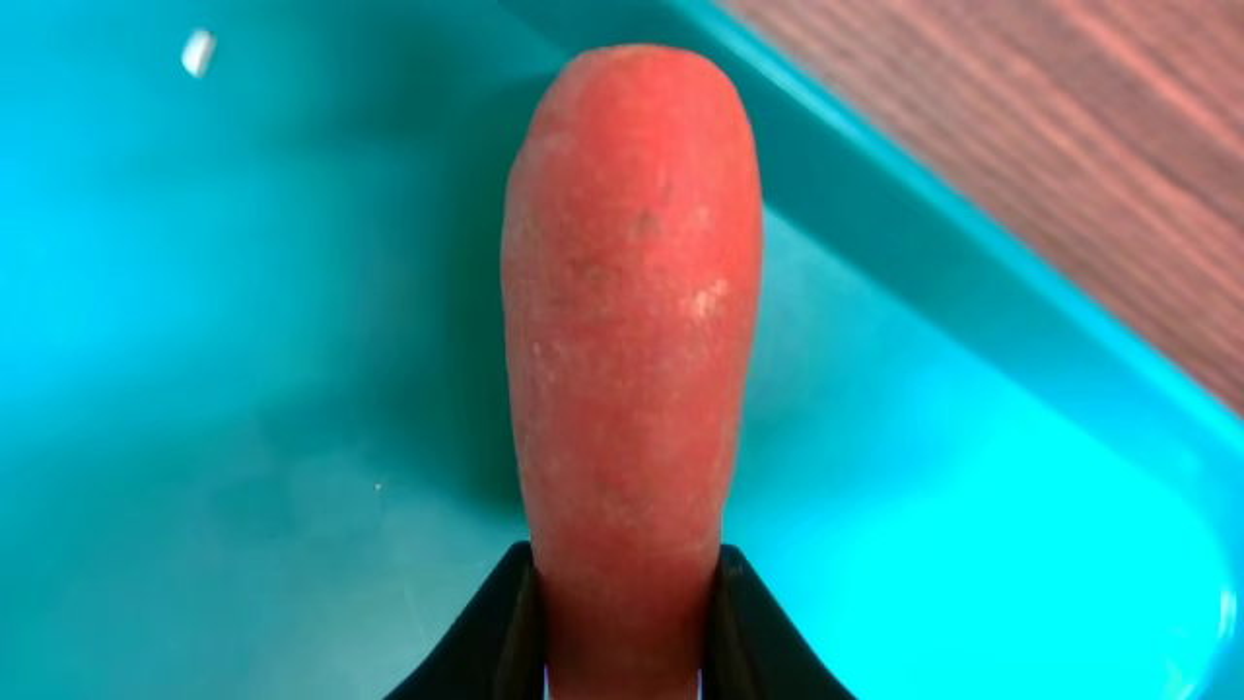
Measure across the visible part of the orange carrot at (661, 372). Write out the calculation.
Actual span ≈ 2.9 cm
Edge pixels: (510, 372), (745, 372)
Apparent span = 745 − 510 = 235 px
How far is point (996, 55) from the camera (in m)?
0.110
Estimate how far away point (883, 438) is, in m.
0.118
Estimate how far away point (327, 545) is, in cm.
10.7
